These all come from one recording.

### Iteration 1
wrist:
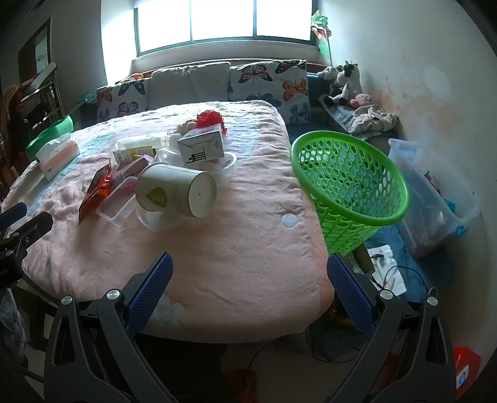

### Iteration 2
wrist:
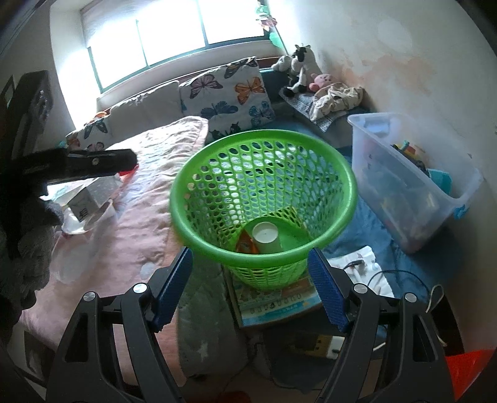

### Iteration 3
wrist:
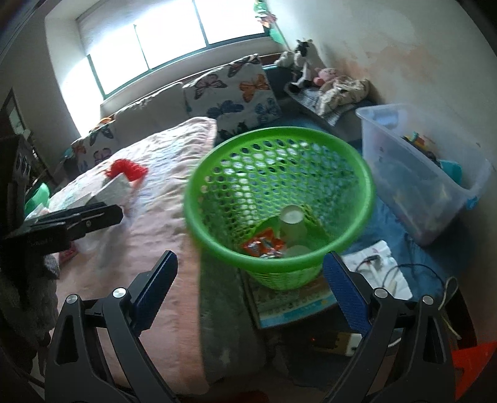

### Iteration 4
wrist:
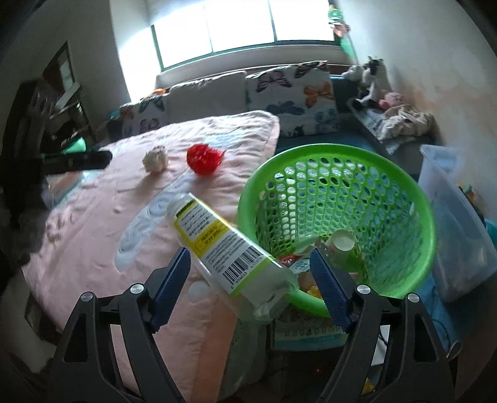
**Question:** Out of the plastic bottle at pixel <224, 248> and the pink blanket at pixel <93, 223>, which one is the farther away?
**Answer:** The pink blanket.

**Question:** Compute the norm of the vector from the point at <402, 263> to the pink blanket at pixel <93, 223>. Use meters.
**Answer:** 0.518 meters.

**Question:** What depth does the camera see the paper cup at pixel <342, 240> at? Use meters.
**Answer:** 0.341 meters.

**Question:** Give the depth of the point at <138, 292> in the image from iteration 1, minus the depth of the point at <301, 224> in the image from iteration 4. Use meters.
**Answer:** -0.328 meters.

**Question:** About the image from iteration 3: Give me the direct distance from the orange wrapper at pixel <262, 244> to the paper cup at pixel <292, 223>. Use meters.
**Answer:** 0.093 meters.

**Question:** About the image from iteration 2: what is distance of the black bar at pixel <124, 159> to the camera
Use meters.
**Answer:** 0.125 meters.

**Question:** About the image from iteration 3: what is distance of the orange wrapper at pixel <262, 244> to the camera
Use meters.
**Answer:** 0.431 meters.

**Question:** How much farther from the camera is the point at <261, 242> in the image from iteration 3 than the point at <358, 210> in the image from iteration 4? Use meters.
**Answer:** 0.105 meters.

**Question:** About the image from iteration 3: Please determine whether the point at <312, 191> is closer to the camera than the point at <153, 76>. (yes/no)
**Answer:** Yes.

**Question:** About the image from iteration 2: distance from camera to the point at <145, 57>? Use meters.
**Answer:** 1.420 meters.

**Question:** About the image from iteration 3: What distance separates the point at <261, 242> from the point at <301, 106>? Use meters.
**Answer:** 1.037 meters.

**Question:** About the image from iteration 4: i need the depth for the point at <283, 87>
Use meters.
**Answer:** 1.003 meters.

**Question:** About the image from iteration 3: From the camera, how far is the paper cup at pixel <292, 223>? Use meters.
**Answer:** 0.385 meters.

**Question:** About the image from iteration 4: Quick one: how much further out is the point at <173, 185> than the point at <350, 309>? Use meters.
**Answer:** 0.252 meters.

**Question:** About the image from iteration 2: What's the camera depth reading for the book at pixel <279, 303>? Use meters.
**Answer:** 0.356 meters.

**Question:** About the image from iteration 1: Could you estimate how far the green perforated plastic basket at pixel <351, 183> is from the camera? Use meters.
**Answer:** 0.466 meters.

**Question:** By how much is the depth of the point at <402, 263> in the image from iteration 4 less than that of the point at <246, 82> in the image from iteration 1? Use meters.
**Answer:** 0.892 meters.

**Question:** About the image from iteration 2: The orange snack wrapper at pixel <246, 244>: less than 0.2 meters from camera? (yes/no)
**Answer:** No.

